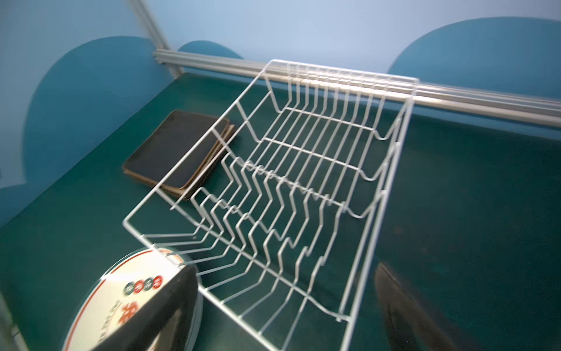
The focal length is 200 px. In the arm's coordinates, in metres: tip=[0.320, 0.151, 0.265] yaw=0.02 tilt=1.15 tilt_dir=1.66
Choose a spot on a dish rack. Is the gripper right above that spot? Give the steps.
Dish rack: pixel (299, 185)
Going straight down, the gripper lands at: (308, 315)
Gap right in the picture ~ -0.003 m
Gap up in the picture ~ 0.196 m
Picture right, in the arm's axes = (cos(yaw), sin(yaw)) = (cos(0.02), sin(0.02)) = (1.000, 0.020)
Picture up, in the arm's axes = (-sin(yaw), cos(yaw)) = (-0.020, 1.000)
Move = gap right * picture right + gap up * picture up = -0.003 * (1.000, 0.020) + 0.196 * (-0.020, 1.000) = (-0.007, 0.196) m
New position = tip + move = (0.320, 0.151) + (-0.007, 0.196) = (0.313, 0.347) m
Distance to move = sqrt((-0.007)**2 + 0.196**2) = 0.196 m
Lined up (within 0.02 m)? 0.196 >= 0.02, so no
